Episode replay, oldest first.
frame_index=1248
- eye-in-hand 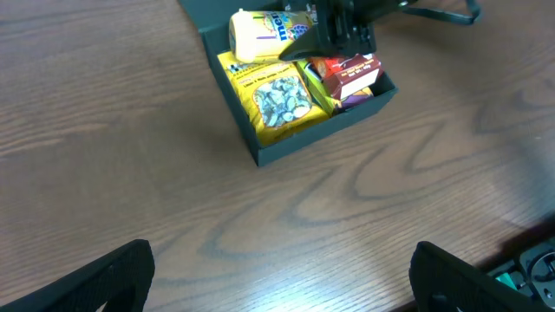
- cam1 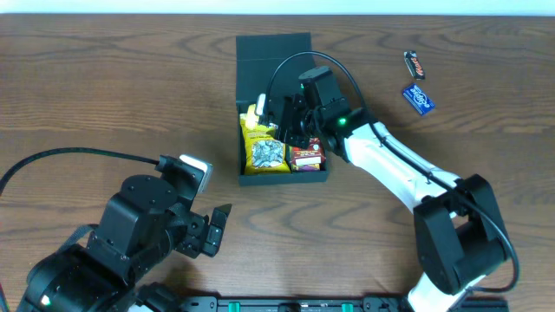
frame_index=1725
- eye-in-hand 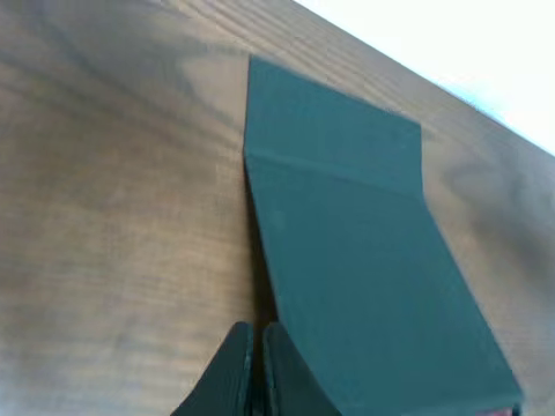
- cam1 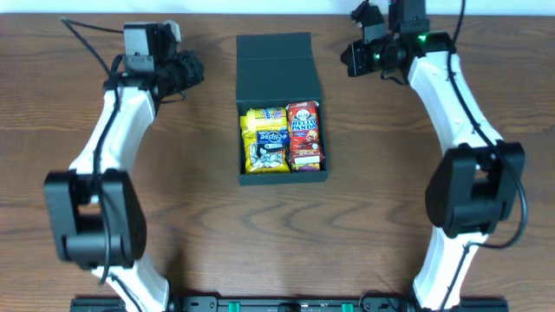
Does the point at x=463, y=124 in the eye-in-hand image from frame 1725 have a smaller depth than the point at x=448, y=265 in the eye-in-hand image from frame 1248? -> no
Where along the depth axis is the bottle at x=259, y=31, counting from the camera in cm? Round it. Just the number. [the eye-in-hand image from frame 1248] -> 36
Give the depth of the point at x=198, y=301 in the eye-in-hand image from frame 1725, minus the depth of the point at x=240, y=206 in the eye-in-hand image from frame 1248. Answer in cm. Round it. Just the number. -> -15
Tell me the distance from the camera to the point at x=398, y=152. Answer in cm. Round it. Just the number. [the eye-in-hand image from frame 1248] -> 42
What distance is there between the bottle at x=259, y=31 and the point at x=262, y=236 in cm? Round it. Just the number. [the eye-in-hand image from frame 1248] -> 27
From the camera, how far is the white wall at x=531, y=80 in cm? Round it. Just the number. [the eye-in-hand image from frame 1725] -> 43
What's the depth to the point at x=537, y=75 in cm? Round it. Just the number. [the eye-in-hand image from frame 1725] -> 42
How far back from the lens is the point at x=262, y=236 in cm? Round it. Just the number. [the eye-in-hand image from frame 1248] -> 38
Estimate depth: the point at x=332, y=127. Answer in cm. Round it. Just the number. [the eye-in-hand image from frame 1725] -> 32
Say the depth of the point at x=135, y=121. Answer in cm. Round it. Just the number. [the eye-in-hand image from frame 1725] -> 23
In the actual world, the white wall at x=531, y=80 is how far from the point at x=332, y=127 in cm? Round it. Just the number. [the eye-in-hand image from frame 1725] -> 27
